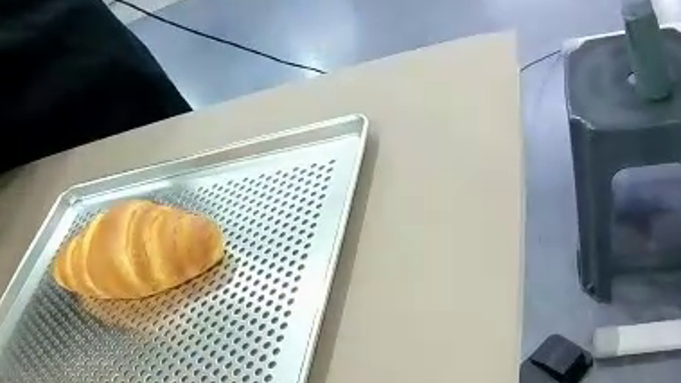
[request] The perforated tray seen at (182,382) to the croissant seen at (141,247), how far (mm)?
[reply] 92 millimetres
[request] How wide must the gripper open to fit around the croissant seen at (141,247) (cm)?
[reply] 6.4 centimetres
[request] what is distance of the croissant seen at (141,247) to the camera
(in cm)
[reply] 40.4 centimetres
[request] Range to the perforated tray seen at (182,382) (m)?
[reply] 0.362 metres
